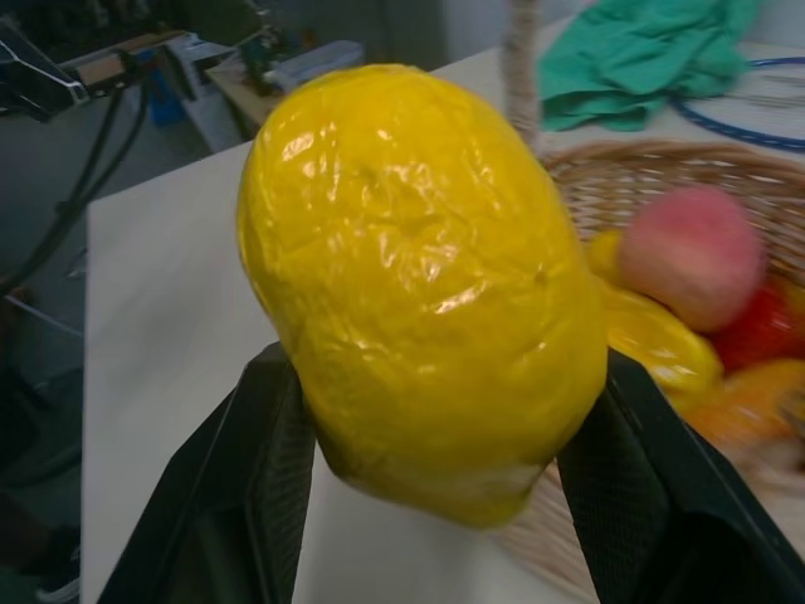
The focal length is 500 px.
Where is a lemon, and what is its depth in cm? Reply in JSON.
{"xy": [423, 282], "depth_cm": 6.0}
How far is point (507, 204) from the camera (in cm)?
6.3
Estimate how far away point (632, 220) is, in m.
0.25
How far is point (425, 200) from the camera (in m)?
0.06
